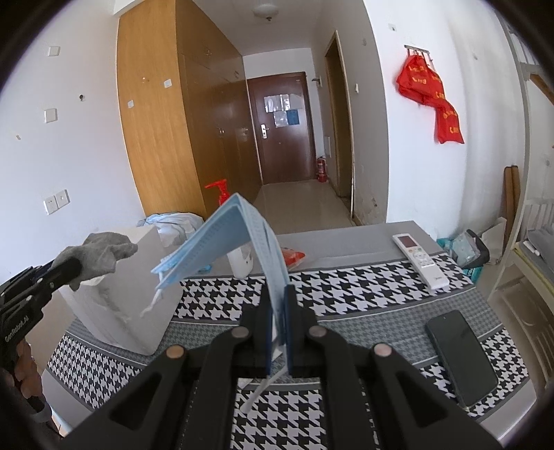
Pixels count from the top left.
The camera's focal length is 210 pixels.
Determine whether the surface at 138,192 or the surface at 270,114 is closer to the camera. Answer: It looks like the surface at 138,192 is nearer.
Between the surface at 401,189 and the surface at 288,85, what's closest to the camera? Answer: The surface at 401,189 is in front.
Find the depth of the surface at 292,60. A rough figure will do. Answer: 2.8 metres from the camera.
Which is closer: the surface at 270,208, the surface at 112,311? Answer: The surface at 112,311, I think.
Estimate, in the real 3D scene, the distance from the surface at 270,208 to the surface at 288,85. A rough figure will do. Answer: approx 2.3 metres
Estimate the real-world distance between the surface at 138,192 and the surface at 292,60. A rough figure will do. Answer: Approximately 3.3 metres.
Checking: how far is the surface at 112,311 from the surface at 270,114? A rough figure will do. Answer: They're about 3.8 metres apart.
